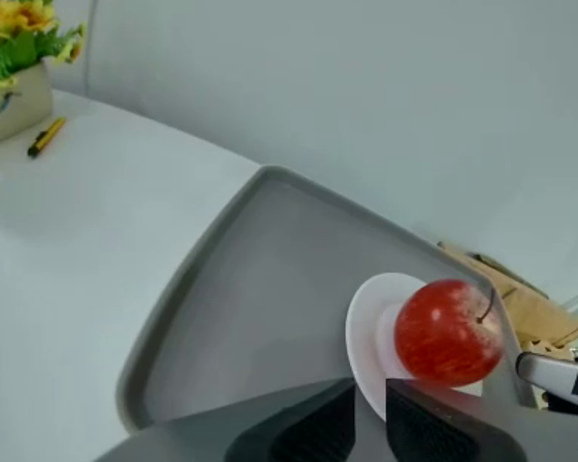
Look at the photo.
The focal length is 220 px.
Q: Report the depth difference of the surface at (268, 81) with respect to the surface at (207, 395). Report lengths in centimeters.
A: About 25.5 cm.
Q: Report the depth difference of the surface at (529, 130) with respect to the surface at (545, 367). Report lengths in centimeters.
A: About 19.1 cm.
Q: Report the depth difference of the surface at (510, 181) with respect to the surface at (297, 176). Report lengths in centimeters.
A: About 8.7 cm.
